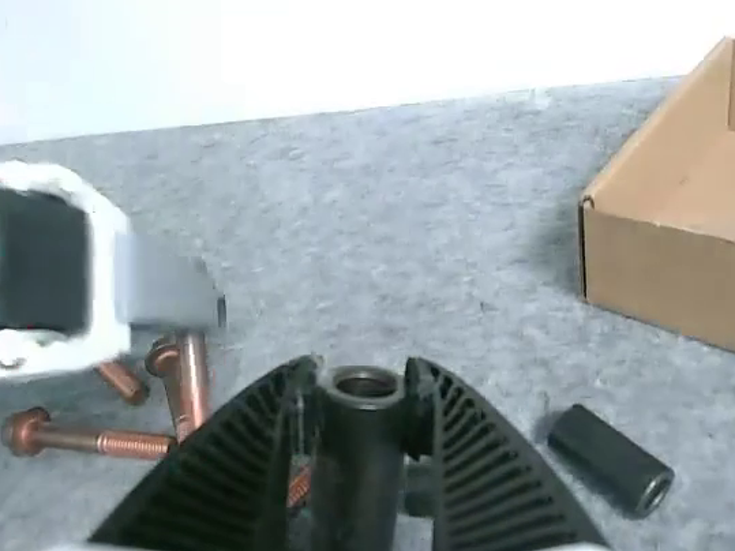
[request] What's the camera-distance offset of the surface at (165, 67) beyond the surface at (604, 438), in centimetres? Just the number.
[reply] 29.0
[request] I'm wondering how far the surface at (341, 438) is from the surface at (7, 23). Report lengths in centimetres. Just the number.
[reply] 50.7
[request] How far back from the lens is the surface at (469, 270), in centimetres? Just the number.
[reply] 27.0
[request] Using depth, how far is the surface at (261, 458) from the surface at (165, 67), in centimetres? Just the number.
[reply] 43.9
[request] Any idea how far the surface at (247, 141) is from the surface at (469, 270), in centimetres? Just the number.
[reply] 21.9
